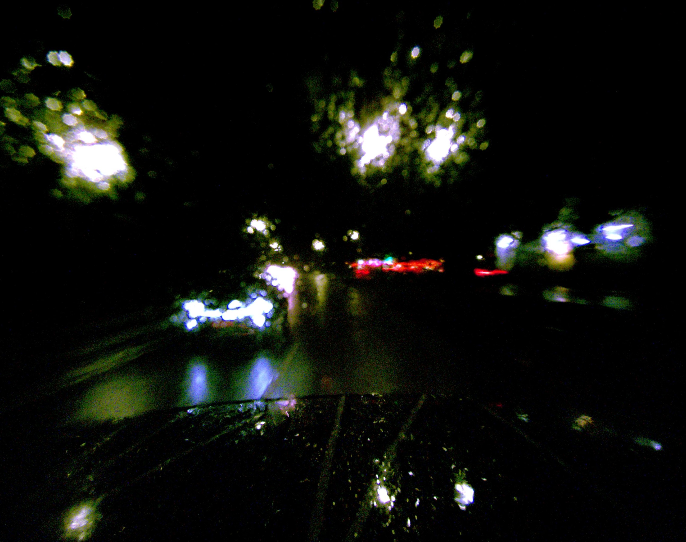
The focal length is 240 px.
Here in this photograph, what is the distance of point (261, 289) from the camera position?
7345 millimetres

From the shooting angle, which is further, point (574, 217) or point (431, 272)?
point (431, 272)

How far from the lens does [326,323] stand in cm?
773

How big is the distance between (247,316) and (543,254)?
131ft

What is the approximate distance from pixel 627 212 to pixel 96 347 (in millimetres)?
22470

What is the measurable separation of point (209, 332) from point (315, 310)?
5.33m

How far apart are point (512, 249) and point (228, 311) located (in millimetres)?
42758

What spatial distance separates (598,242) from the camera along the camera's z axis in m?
26.4

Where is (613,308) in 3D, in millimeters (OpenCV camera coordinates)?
(9275, 1197, 8312)

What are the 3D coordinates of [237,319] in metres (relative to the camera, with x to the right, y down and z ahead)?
(-2.38, 1.02, 5.34)

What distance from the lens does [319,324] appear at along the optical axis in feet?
25.2

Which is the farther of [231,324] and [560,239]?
[560,239]

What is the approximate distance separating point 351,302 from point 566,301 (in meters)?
9.27

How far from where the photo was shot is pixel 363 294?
52.0ft

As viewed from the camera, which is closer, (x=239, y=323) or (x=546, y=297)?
(x=239, y=323)

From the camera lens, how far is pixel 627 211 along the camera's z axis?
12.5 meters

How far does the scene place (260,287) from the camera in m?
7.32

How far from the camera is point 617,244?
24.8 m

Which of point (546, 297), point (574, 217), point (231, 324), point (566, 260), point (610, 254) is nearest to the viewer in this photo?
point (231, 324)

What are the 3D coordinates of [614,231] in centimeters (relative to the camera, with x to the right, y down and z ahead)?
(2816, -439, 2514)

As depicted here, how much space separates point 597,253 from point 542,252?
6.12 meters

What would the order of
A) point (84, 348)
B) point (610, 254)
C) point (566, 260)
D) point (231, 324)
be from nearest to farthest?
point (231, 324)
point (84, 348)
point (610, 254)
point (566, 260)

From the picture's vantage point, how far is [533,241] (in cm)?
3394
